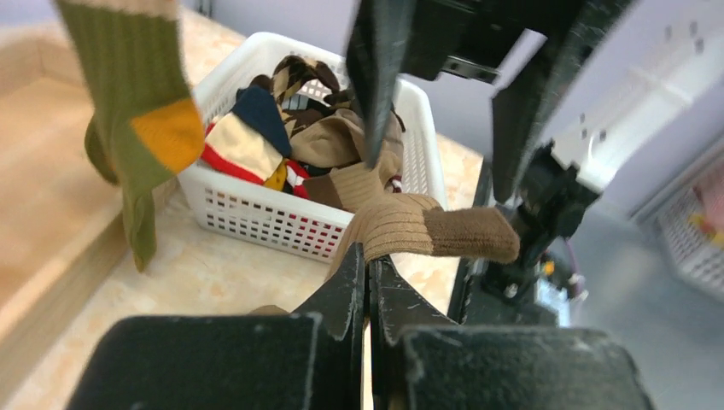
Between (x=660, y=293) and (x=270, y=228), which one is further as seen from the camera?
(x=660, y=293)

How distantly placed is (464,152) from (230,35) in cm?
52.3

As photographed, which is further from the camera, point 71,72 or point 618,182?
point 618,182

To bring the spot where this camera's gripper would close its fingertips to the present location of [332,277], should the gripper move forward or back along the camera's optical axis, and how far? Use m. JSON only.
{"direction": "back", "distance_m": 0.044}

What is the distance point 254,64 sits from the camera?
19.59 inches

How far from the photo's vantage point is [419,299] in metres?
0.09

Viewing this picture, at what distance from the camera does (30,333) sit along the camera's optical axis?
23.0cm

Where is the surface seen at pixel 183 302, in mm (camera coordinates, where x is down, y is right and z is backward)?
(83, -156, -310)

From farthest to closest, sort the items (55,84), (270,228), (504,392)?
(55,84), (270,228), (504,392)

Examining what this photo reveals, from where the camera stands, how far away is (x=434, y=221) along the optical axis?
127 mm

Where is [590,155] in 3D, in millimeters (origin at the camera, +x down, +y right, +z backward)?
(-53, 234, -385)

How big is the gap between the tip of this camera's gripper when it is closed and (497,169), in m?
0.10

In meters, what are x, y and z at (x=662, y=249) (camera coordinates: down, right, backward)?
(0.082, 0.538, -0.665)

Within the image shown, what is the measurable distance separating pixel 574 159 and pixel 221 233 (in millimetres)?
377

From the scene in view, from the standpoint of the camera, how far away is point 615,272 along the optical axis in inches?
22.30

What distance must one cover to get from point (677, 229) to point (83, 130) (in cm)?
92.3

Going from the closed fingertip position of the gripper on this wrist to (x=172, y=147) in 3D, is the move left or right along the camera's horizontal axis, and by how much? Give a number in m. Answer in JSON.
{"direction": "left", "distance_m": 0.123}

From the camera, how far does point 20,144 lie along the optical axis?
14.36 inches

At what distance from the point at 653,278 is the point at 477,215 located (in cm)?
63.1

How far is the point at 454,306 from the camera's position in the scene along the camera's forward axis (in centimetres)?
41.1

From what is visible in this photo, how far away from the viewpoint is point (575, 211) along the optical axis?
1.330 feet

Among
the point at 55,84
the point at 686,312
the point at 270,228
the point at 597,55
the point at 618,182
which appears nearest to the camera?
the point at 270,228

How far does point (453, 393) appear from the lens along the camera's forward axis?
3.0 cm

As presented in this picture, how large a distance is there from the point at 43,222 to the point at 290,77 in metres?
0.33

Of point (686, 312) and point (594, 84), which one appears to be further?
point (594, 84)

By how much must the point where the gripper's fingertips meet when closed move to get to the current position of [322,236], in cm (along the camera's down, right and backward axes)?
(0.9, -4.2, -19.1)

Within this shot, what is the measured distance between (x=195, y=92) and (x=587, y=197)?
0.42 metres
